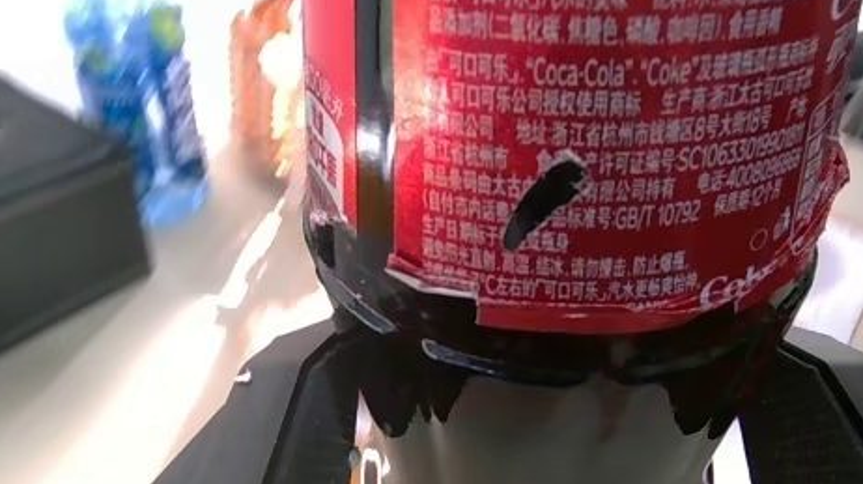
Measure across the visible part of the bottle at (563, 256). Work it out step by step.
Physical size ≈ 4.8 cm
Opposite edges: (314, 256), (813, 256)
Size in pixels = 813 − 314 = 499 px
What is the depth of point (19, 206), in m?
0.369
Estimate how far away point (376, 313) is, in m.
0.071
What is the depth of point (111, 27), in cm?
42.9
